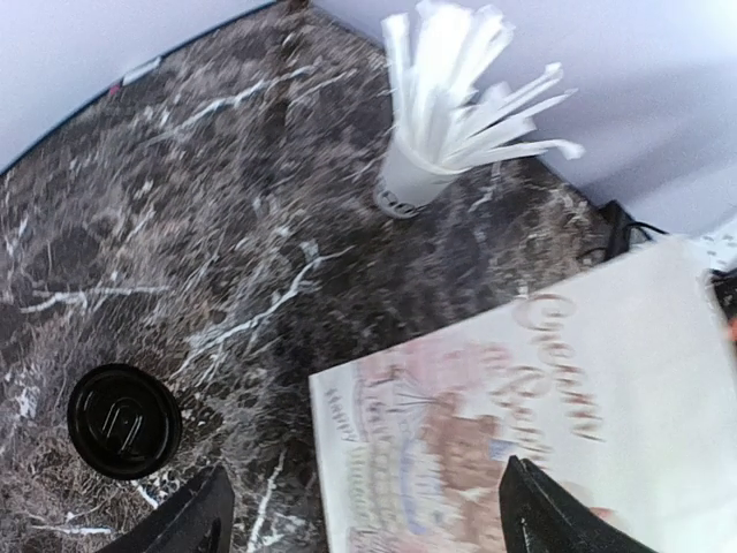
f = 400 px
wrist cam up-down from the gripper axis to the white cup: 2 cm up
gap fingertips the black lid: 26 cm
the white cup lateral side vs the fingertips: right
